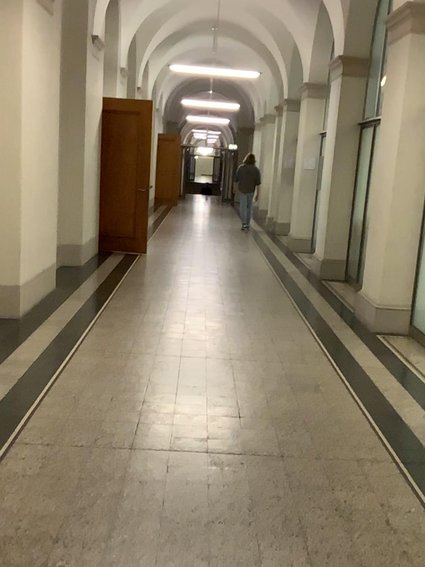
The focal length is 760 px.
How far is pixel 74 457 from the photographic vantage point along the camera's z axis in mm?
3785

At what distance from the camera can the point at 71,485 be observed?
3465 millimetres

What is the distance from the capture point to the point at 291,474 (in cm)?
374

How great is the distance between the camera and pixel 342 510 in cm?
338

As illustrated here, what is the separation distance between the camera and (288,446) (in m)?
4.12

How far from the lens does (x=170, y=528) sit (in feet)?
10.2
